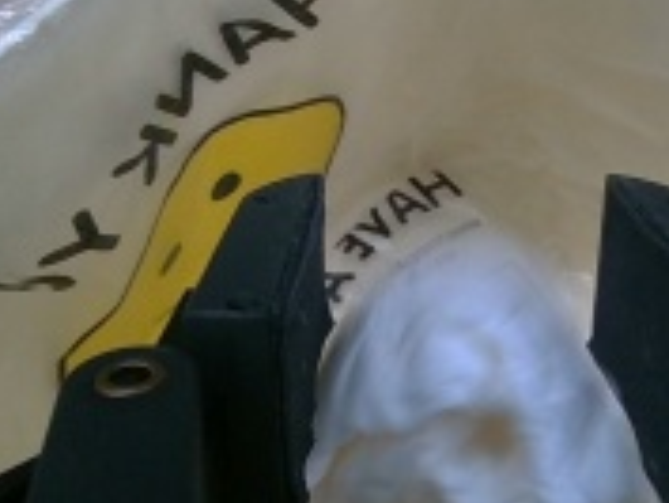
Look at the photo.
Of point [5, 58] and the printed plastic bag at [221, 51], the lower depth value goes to point [5, 58].
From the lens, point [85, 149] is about 13.9cm away.
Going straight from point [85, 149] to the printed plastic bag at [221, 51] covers 3.4cm.
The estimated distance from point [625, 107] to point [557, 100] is 1.9cm.
